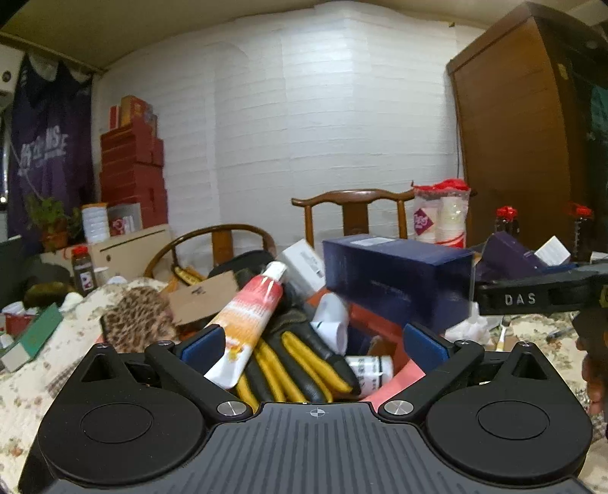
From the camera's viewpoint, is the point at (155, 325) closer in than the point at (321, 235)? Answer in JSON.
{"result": true}
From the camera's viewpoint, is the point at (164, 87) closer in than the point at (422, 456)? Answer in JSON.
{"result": false}
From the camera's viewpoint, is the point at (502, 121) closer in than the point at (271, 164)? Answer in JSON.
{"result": true}
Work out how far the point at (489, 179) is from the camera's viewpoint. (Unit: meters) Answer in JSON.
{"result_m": 1.26}
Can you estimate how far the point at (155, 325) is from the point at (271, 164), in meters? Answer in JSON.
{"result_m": 1.34}
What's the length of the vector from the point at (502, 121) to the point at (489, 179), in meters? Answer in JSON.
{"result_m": 0.34}
